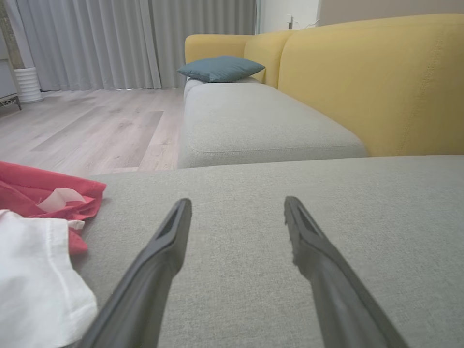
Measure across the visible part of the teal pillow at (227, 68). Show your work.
Actual span ≈ 65.0 cm
Opposite edges: (178, 70), (264, 67)
Apparent span = √((264 − 178)² + (70 − 67)²) = 86 px
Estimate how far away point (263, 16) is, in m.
2.867
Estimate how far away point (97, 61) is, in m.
3.200
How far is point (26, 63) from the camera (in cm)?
288.0
